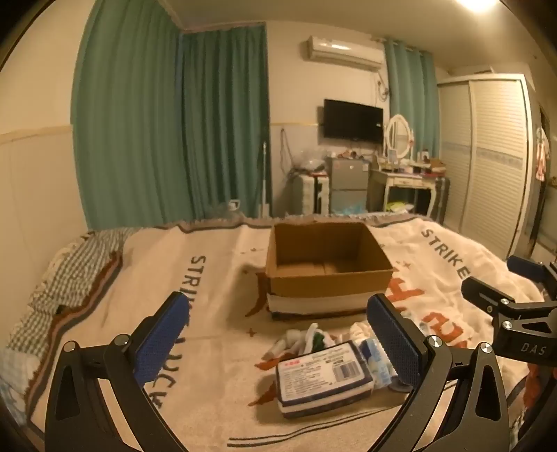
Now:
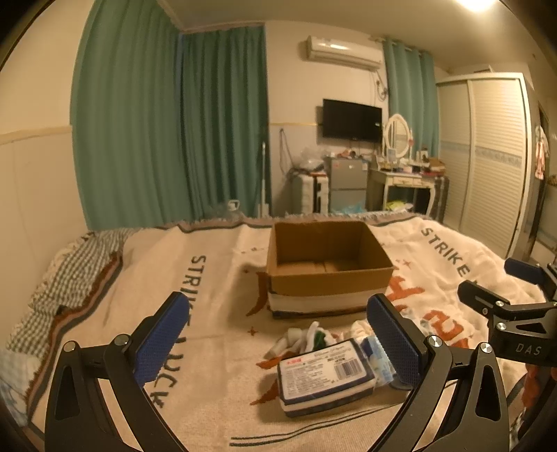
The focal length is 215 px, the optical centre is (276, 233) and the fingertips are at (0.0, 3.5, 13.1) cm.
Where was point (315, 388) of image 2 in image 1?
[312, 390]
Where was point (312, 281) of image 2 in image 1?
[311, 283]
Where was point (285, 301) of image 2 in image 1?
[284, 302]
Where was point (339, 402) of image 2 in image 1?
[337, 404]
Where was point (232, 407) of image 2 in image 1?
[228, 408]
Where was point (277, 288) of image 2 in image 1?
[276, 289]
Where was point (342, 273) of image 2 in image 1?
[341, 274]
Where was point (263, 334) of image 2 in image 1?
[261, 335]
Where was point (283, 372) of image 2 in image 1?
[281, 373]
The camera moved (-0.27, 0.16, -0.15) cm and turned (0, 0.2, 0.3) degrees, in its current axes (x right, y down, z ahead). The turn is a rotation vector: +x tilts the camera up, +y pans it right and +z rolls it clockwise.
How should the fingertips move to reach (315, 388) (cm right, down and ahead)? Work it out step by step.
Match in image 1: (312, 390)
Lens distortion: too large to triangulate
Depth by eye ~ 19.8 cm
Right of the camera ~ 4.5 cm
Down from the camera ~ 17.9 cm
From the fingertips = (right, down, depth) - fingertips = (4.5, 17.9, 19.8) - (0.0, 3.5, 13.1) = (4.5, 14.4, 6.7) cm
If I closed now, would that point be between the fingertips? no
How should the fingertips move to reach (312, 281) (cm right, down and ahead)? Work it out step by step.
Match in image 1: (311, 283)
Lens distortion: small
Without the rotation = (311, 283) rotated by (0, -0.2, -0.3) degrees = (310, 283)
Parallax in x = 310 - 312 = -2 px, too small to triangulate
Depth by eye ~ 32.7 cm
Right of the camera ~ 5.7 cm
Down from the camera ~ 7.6 cm
From the fingertips = (right, down, depth) - fingertips = (5.7, 7.6, 32.7) - (0.0, 3.5, 13.1) = (5.7, 4.1, 19.6) cm
If I closed now, would that point be between the fingertips? no
